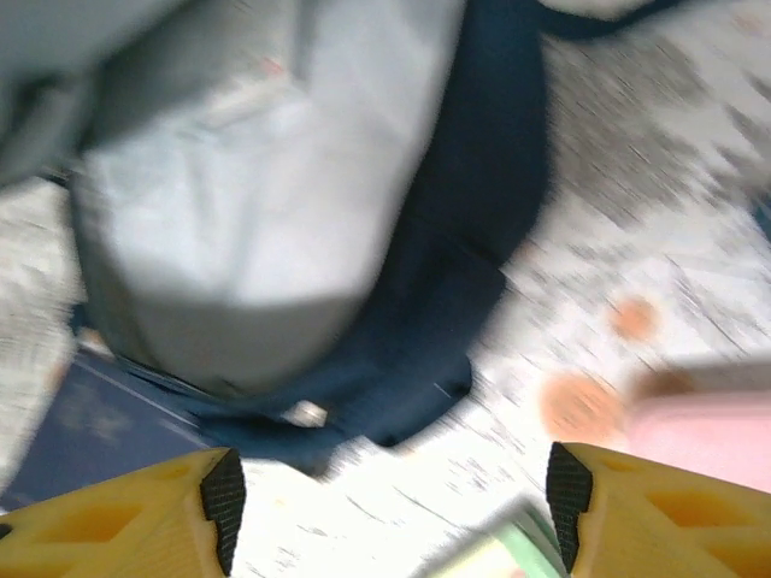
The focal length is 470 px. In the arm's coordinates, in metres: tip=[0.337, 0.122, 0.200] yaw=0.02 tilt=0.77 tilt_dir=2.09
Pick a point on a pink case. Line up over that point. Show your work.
Pink case: at (711, 434)
Where the gripper would land: (535, 419)
Error right in the picture ~ 0.080 m
Error up in the picture ~ -0.008 m
Picture right, in the arm's axes = (cos(yaw), sin(yaw)) = (cos(0.02), sin(0.02)) = (1.000, 0.020)
Picture up, in the arm's axes = (-sin(yaw), cos(yaw)) = (-0.020, 1.000)
Move = error right * picture right + error up * picture up = 0.080 * (1.000, 0.020) + (-0.008) * (-0.020, 1.000) = (0.080, -0.006) m
Goal = tip + move = (0.337, 0.122) + (0.080, -0.006) = (0.417, 0.116) m
Distance to move = sqrt(0.080**2 + (-0.006)**2) = 0.080 m
Lined up to begin with (within 0.02 m)? 0.080 >= 0.02, so no
